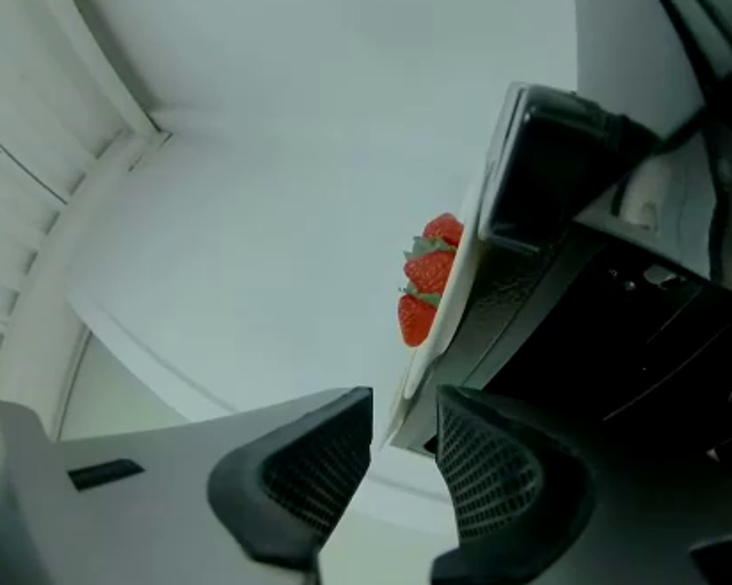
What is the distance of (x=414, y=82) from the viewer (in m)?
0.57

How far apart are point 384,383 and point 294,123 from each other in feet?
3.13

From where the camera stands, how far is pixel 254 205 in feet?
3.09

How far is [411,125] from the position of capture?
707mm

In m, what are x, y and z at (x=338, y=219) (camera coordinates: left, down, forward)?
(0.094, -0.237, 0.862)

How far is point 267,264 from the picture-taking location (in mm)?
862

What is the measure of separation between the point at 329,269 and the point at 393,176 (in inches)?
15.36

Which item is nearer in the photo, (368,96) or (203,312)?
(368,96)

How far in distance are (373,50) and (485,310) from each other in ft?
2.45

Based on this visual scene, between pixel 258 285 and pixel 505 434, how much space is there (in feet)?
2.86

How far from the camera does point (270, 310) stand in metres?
0.81

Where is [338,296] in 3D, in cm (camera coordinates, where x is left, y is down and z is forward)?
(8.1, 1.1, 79.1)

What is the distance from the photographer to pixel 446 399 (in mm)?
95

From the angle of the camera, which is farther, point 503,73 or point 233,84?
point 233,84

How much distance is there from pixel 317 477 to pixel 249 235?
0.95 m

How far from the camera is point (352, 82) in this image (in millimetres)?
644

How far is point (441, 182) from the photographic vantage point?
2.727ft

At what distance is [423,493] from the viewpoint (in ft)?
2.03

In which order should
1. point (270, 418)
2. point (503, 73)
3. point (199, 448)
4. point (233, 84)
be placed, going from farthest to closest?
1. point (233, 84)
2. point (503, 73)
3. point (270, 418)
4. point (199, 448)

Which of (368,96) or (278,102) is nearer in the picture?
(368,96)

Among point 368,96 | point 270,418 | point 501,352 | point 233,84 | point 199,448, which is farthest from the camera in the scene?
point 233,84

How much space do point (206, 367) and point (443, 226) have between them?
890 millimetres

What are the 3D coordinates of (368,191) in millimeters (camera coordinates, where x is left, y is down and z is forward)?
(-4, -343, 872)
